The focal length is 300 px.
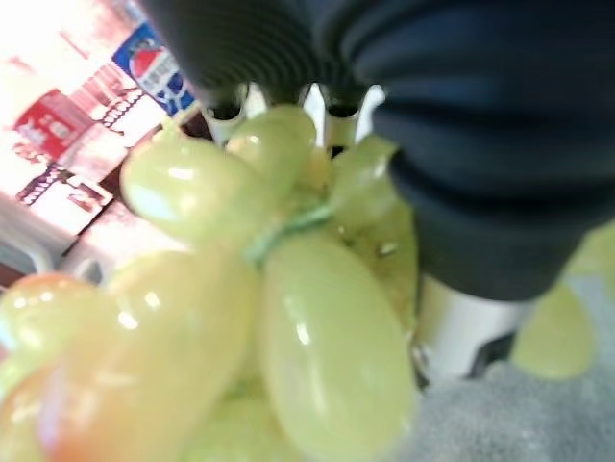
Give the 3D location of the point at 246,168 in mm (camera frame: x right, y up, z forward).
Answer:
(-17, 21, 78)

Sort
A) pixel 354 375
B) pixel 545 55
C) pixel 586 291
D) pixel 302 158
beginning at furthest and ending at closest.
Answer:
1. pixel 586 291
2. pixel 302 158
3. pixel 354 375
4. pixel 545 55

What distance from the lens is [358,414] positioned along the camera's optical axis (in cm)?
6.1

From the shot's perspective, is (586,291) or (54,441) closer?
(54,441)

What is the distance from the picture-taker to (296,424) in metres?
0.064

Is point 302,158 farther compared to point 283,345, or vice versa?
point 302,158

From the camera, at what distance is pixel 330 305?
66 millimetres

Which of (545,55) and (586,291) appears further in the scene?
(586,291)

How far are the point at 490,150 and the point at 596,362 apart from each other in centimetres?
13.5

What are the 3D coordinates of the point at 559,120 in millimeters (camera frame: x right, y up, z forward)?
(34, 18, 42)

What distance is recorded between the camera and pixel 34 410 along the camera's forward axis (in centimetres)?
6.6

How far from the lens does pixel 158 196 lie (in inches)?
3.03

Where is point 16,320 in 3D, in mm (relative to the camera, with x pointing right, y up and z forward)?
(-74, -18, 75)

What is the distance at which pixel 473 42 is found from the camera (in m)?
0.039

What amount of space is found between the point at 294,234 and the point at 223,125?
0.050m

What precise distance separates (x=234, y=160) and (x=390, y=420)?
0.232ft

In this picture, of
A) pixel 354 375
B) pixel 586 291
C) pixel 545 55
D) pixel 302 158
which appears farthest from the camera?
pixel 586 291

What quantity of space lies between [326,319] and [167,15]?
70 mm

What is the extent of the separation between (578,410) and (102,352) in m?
0.166

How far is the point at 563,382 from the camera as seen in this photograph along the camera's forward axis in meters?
0.125

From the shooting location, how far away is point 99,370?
66 millimetres

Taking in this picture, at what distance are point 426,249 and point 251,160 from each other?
0.050 m

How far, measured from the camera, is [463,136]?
47 mm
